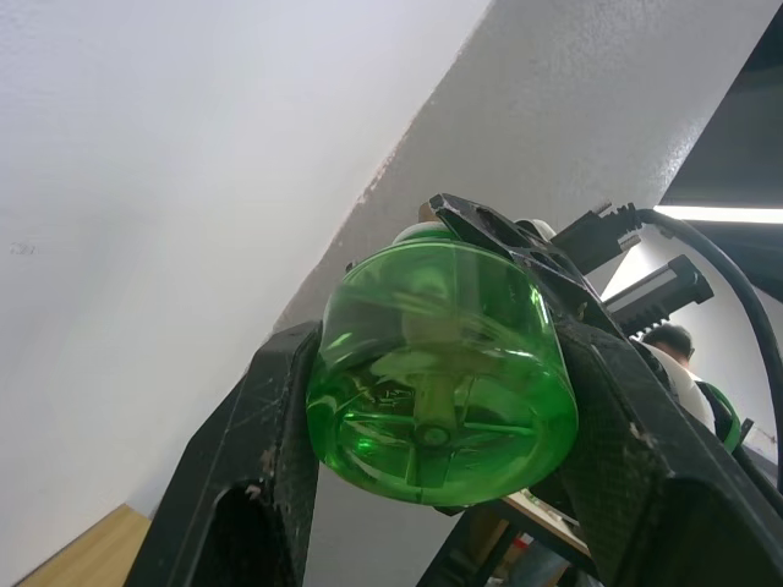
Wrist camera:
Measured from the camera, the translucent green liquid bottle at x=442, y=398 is 7 centimetres away.
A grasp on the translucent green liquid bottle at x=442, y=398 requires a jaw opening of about 4 centimetres.
